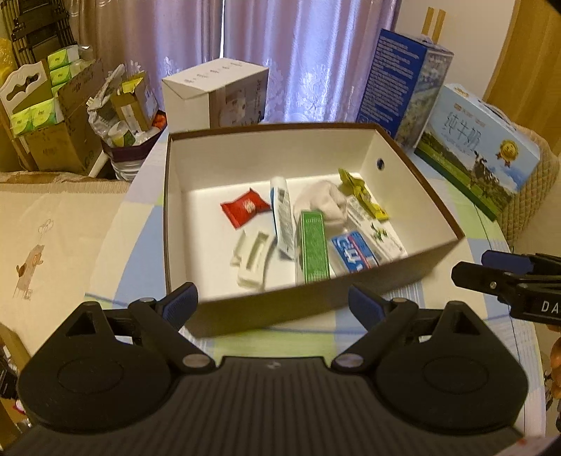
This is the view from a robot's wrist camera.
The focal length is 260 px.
The range offset of the point at (x=285, y=102) beyond the point at (x=158, y=251) is 1.015 m.
The distance from the camera to the point at (x=458, y=200) comes out to 0.484 m.
The direct distance between the point at (x=401, y=76) and the point at (x=458, y=200) works out to 0.312 m.
